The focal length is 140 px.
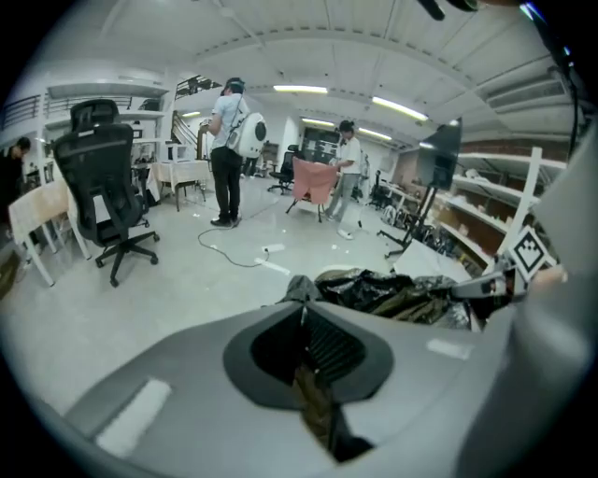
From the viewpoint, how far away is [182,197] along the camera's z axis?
6.878 ft

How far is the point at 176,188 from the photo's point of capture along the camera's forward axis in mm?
1500

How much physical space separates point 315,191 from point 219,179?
1.283m

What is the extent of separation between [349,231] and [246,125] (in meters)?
1.941

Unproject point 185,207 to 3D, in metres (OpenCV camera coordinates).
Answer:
(-1.740, -0.401, 1.785)

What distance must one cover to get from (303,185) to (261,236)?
98.8cm

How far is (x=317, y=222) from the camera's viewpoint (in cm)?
222.7

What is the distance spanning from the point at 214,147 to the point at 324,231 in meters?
1.682

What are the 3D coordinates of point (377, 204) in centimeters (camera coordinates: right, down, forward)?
(266.7, -101.7, 450.8)

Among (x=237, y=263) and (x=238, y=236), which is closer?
(x=237, y=263)

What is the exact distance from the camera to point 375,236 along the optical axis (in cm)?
224.0

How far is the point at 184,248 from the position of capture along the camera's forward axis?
1099mm

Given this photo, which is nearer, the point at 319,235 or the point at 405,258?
the point at 405,258

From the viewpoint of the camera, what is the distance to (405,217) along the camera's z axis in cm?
317.6

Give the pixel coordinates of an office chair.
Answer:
[105, 182]

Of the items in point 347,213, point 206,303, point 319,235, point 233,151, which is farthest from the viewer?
point 347,213

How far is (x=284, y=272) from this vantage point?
115.7 cm

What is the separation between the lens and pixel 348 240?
1.907 meters

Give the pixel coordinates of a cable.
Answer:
(226, 257)
